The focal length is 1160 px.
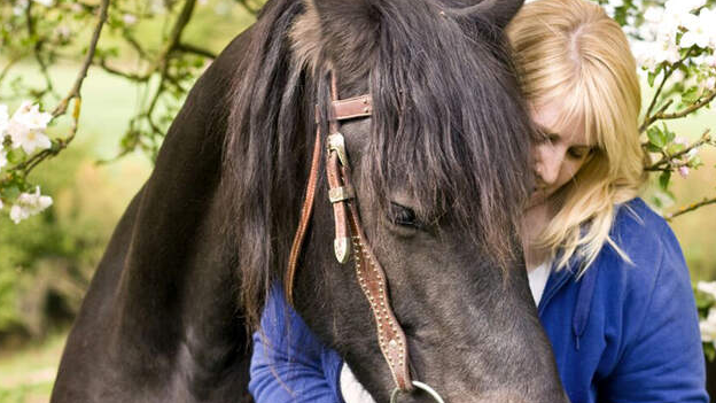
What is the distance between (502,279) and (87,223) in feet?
40.1

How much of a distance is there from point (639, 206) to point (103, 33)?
4013mm

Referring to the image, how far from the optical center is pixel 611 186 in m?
2.36

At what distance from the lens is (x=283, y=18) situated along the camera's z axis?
2.34 meters

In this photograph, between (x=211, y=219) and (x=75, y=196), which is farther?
(x=75, y=196)

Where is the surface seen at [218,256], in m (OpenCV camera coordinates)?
(-0.32, 0.13, 2.66)

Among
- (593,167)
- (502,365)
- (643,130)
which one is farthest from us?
(643,130)

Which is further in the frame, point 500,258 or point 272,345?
point 272,345

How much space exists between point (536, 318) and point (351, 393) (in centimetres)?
56

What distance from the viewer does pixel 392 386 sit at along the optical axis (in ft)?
7.01

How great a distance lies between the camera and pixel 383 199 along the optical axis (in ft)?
6.74

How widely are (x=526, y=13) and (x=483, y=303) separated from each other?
2.39 ft

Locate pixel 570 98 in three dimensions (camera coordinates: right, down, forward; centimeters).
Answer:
(41, -20, 224)

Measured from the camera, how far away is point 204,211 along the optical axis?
2.70 metres

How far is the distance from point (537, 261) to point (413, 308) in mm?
397

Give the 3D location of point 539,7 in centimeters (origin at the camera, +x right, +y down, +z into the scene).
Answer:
(38, -41, 245)

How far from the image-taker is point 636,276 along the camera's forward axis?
2277mm

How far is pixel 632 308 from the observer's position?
7.45 ft

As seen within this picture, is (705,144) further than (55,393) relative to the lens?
No

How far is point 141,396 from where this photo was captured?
2.91 metres

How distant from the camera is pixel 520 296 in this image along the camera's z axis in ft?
6.69

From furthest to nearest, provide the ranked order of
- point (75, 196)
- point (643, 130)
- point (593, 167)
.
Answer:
point (75, 196), point (643, 130), point (593, 167)

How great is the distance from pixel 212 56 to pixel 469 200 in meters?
2.51
